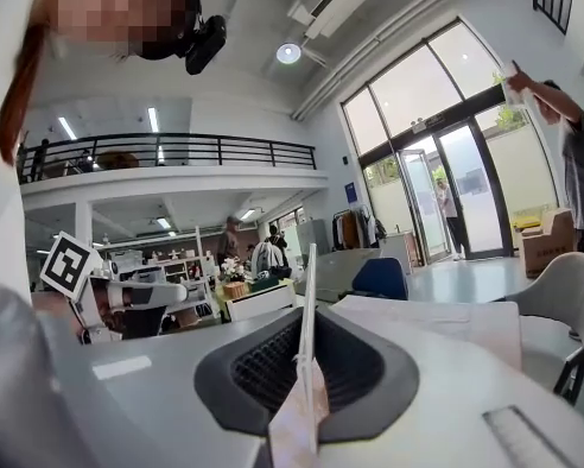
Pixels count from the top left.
distance from camera to the surface at 372,124? Answer: 3.55 metres
How far into the scene is the surface at 246,290, counting from the camera? Answer: 1.53 metres
how far is it the surface at 226,133 to the surface at 329,169 Answer: 2.79 metres
Depth reading at the surface at 372,101? Answer: 3.38 metres
